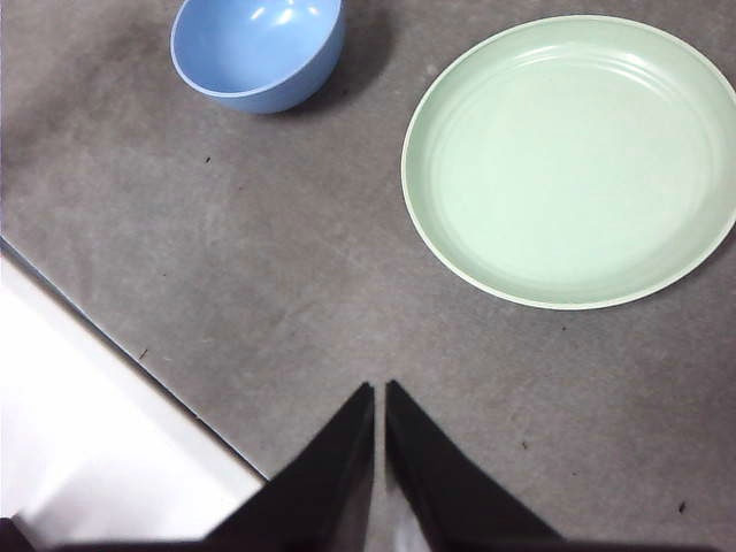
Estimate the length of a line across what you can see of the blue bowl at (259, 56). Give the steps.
Physical span ≈ 12.4 cm
Edge pixels: (171, 56), (338, 56)
Span in the image = 338 − 171 = 167 px
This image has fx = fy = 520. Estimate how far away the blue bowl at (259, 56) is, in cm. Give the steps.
Depth = focal length × physical span ÷ span in the image = 520 × 12.4 ÷ 167 = 38.6 cm
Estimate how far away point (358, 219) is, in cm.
36.5
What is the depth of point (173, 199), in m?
0.410
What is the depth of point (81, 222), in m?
0.426
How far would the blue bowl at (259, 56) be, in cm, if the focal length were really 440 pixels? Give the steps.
Depth = focal length × physical span ÷ span in the image = 440 × 12.4 ÷ 167 = 32.7 cm
